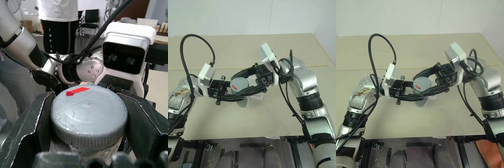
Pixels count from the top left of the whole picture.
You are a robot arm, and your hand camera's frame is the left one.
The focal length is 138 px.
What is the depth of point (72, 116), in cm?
7.4
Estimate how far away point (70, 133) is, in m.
0.068
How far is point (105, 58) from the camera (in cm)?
14.8
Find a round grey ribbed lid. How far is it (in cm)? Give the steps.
Position in the image: (88, 115)
Edge pixels: (50, 116), (126, 116)
Apparent size = 126 - 50 = 76 px
Actual size ≈ 4.3 cm
Depth = focal length · actual size / apparent size = 138 · 4.3 / 76 = 7.8 cm
